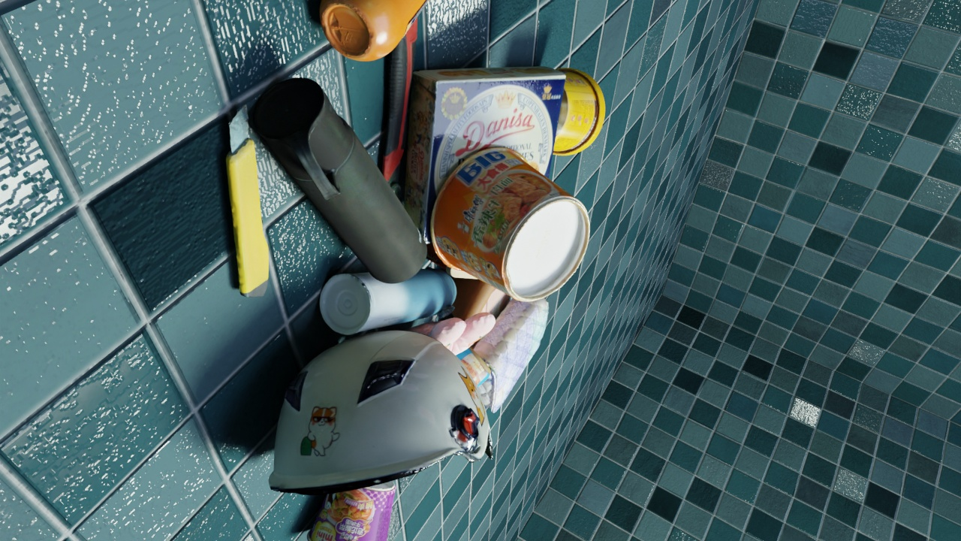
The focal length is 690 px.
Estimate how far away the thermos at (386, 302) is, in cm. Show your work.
Opposite edges: (318, 305), (456, 297)
True size across the view ~ 16.1 cm
Apparent size = sqrt((456 - 318)**2 + (305 - 297)**2) = 138 px
Distance from the camera = focal length * true size / apparent size = 690 * 16.1 / 138 = 80.5 cm
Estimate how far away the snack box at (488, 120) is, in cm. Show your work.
Opposite edges: (426, 70), (426, 243)
True size across the view ~ 19.4 cm
Apparent size = 243 - 70 = 173 px
Distance from the camera = focal length * true size / apparent size = 690 * 19.4 / 173 = 77.4 cm
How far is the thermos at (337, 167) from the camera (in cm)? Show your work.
Opposite edges: (270, 86), (418, 271)
True size across the view ~ 21.2 cm
Apparent size = sqrt((418 - 270)**2 + (271 - 86)**2) = 237 px
Distance from the camera = focal length * true size / apparent size = 690 * 21.2 / 237 = 61.7 cm
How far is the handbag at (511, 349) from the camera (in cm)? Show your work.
Opposite edges: (545, 300), (482, 401)
True size across the view ~ 20.0 cm
Apparent size = sqrt((545 - 482)**2 + (401 - 300)**2) = 119 px
Distance from the camera = focal length * true size / apparent size = 690 * 20.0 / 119 = 116.0 cm
